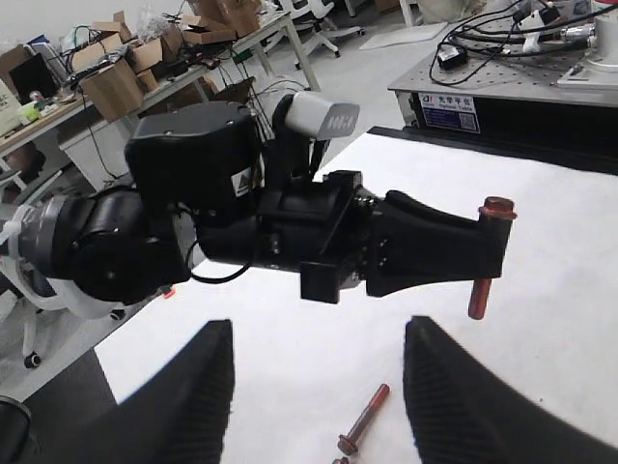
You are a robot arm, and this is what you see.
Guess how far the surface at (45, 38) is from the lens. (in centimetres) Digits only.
320.8
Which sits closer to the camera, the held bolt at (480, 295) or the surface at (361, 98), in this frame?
held bolt at (480, 295)
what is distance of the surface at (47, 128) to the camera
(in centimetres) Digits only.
246.9
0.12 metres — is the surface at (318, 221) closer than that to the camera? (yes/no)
no
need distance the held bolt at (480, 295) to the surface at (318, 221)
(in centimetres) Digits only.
10.9
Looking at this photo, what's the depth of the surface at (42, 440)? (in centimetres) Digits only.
61.0
